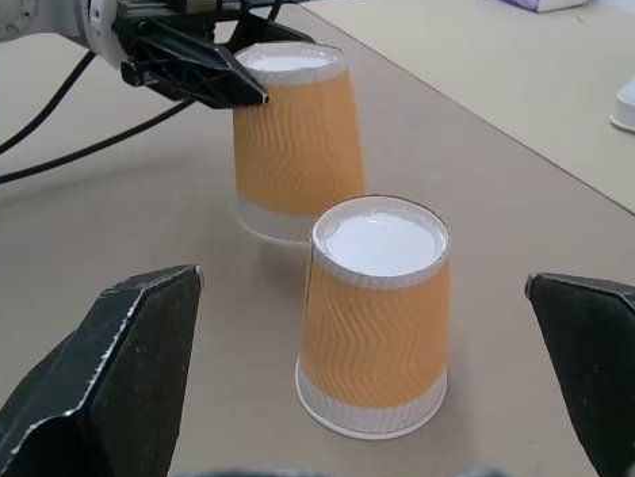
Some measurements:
The camera sees the point at (618, 202) at a depth of 37 centimeters.
The 3D distance between the point at (618, 202) and the point at (397, 430) comes to 25 centimeters.
Along the camera's viewing axis, the point at (397, 430) is 23 centimeters out.
From the viewpoint of this photo, the point at (493, 370) is 25 centimeters away.
In this photo, of the point at (391, 54) and the point at (130, 222), the one closer to the camera is the point at (130, 222).
Between the point at (211, 26) and the point at (493, 370), the distance is 24 centimeters.
distance from the point at (391, 54) to the point at (485, 228) is roughly 32 centimeters
The z-distance from the camera to the point at (485, 228) is 34 centimeters.
